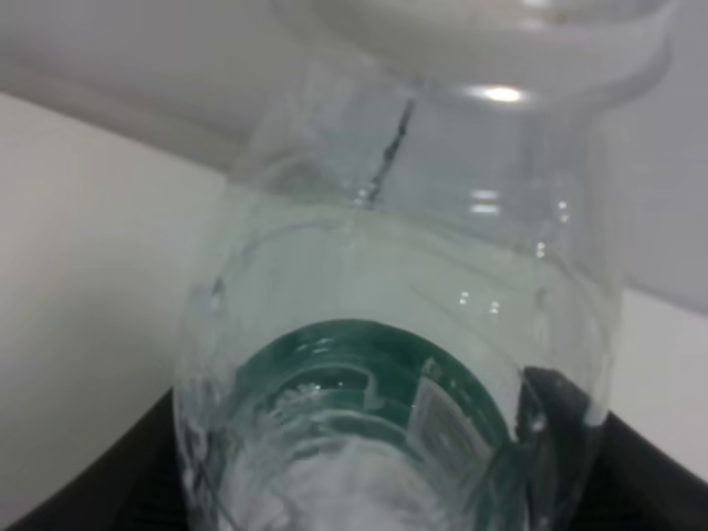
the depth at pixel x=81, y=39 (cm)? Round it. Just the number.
34
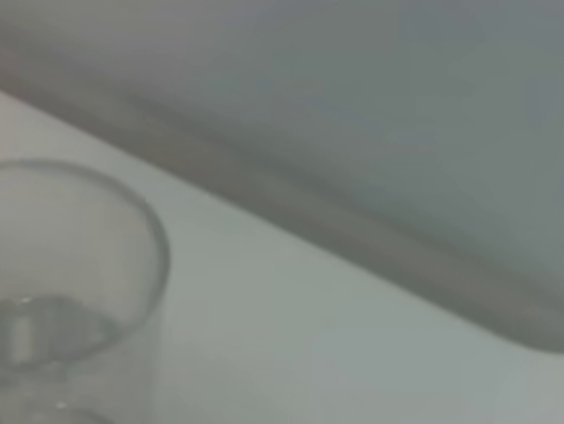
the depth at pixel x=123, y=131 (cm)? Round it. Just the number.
52
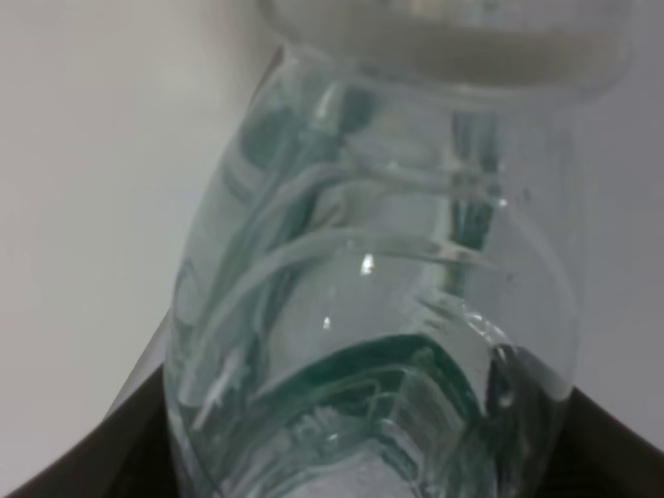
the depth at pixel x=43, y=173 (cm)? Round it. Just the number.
23
